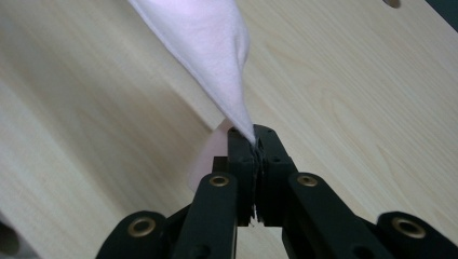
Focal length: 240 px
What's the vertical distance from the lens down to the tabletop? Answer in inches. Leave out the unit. 7
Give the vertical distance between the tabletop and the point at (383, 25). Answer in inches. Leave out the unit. 0
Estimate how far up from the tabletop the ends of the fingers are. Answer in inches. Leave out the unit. 3
